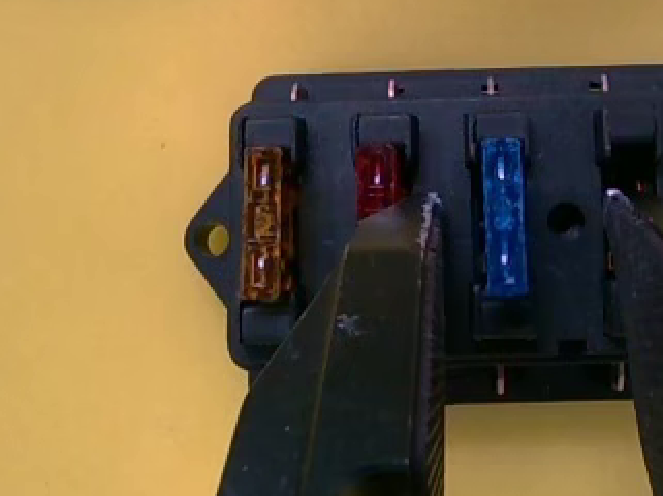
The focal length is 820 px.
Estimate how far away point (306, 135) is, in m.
0.110
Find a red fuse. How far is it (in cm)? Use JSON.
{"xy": [379, 178], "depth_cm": 10.6}
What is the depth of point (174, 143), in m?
0.137
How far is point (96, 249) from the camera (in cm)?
13.3
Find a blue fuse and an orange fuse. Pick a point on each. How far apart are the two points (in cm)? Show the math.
Blue fuse: pixel (500, 215), depth ≈ 10.3 cm
Orange fuse: pixel (269, 224), depth ≈ 10.4 cm
Gap across the image ≈ 2.9 cm
Depth gap = 10.4 − 10.3 = 0.1 cm
Total distance = √(gap across the image² + depth gap²) = √(2.9² + 0.1²) = 2.9 cm
